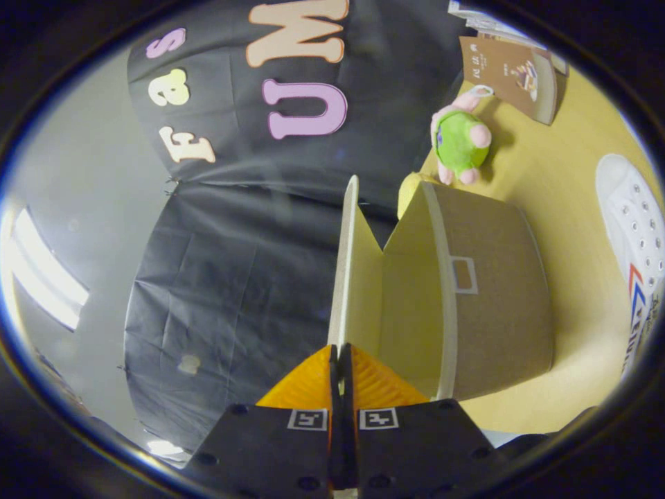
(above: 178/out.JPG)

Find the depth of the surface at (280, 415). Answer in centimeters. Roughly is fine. 6 cm.
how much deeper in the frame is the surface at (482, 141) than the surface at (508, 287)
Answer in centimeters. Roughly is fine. 8 cm.
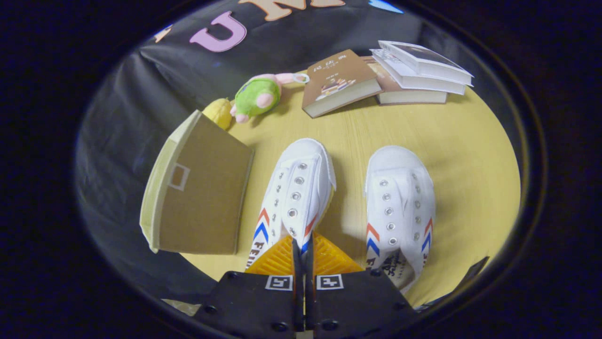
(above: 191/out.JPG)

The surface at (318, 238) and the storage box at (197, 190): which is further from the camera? The storage box at (197, 190).
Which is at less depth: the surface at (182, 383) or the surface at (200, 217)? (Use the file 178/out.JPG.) The surface at (182, 383).
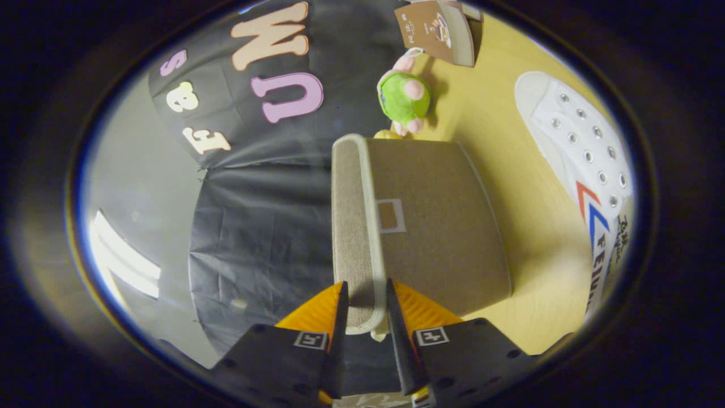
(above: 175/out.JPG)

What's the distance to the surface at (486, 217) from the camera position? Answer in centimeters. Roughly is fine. 20 cm.
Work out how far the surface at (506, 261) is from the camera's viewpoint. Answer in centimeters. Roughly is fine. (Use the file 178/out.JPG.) 19 cm.
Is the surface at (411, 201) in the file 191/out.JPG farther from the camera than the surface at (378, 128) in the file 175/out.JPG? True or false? False.
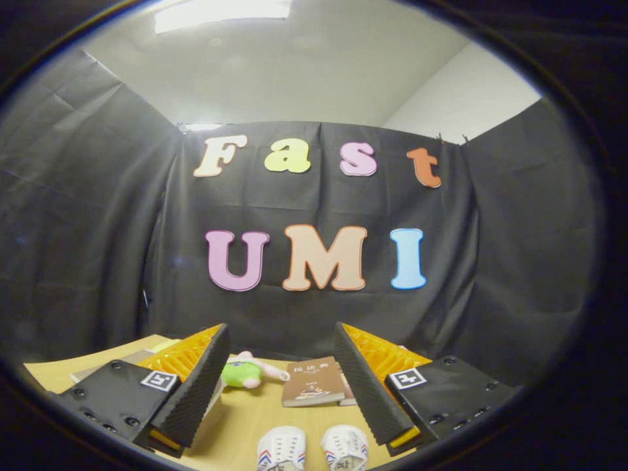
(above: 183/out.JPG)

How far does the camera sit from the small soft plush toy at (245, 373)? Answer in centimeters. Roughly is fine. 44 cm.
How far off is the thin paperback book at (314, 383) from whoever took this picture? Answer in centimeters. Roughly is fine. 47 cm.
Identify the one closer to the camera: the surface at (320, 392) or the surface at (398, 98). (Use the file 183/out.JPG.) The surface at (320, 392).
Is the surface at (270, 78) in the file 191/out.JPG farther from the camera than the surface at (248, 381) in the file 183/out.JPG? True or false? False.
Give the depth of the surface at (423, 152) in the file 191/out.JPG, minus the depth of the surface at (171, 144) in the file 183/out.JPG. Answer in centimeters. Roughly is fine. -83 cm.
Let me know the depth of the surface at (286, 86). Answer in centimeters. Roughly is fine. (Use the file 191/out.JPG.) 43 cm.
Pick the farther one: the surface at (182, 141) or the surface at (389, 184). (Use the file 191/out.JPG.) The surface at (182, 141).
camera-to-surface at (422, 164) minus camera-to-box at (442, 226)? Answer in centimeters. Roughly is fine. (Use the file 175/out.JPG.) 4 cm.
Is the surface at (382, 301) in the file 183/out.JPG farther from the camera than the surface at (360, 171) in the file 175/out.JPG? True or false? True.
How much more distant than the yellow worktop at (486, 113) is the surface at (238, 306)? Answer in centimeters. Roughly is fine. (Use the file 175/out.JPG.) 51 cm.
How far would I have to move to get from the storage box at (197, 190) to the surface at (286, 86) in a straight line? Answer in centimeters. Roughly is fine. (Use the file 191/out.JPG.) 44 cm.
